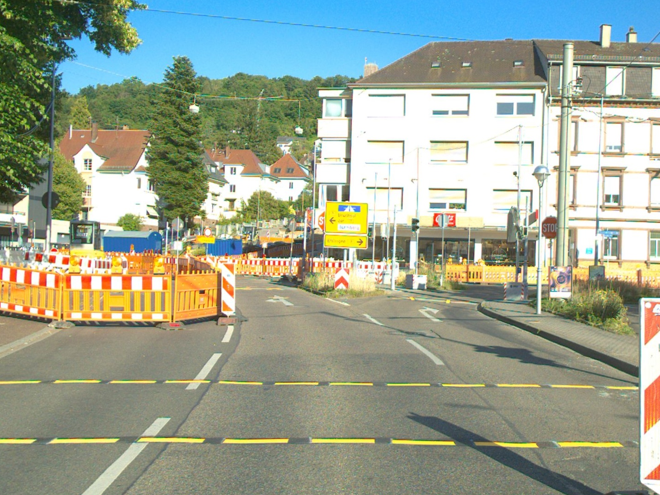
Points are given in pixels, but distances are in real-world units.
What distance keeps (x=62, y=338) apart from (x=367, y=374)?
6595 mm

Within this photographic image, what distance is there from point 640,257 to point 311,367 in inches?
1639

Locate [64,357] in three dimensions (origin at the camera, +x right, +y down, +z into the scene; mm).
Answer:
(-3847, 1524, 10973)

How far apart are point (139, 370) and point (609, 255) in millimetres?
42361

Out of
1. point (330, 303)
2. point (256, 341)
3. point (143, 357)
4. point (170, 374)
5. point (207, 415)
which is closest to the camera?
point (207, 415)

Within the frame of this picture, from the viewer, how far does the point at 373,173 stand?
4957 cm

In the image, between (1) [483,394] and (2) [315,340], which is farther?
(2) [315,340]

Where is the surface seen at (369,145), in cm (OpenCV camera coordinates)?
(269, -655, 4986)

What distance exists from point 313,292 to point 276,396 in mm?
20806

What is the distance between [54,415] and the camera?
7.08 meters

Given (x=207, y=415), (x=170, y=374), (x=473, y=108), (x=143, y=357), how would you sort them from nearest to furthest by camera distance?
1. (x=207, y=415)
2. (x=170, y=374)
3. (x=143, y=357)
4. (x=473, y=108)

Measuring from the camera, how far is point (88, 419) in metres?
6.89

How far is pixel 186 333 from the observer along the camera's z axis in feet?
47.0

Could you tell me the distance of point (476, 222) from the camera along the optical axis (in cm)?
4665

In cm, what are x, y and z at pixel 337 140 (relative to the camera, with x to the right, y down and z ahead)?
(53, -700, 5096)

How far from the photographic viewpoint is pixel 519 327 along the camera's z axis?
1637 cm

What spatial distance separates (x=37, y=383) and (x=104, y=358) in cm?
194

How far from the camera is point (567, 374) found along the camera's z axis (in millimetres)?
9867

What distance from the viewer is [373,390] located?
8.51 meters

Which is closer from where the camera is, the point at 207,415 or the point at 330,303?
the point at 207,415

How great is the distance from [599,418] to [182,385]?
4635 mm

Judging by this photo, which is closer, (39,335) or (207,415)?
(207,415)

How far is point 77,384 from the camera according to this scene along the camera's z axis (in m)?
8.74
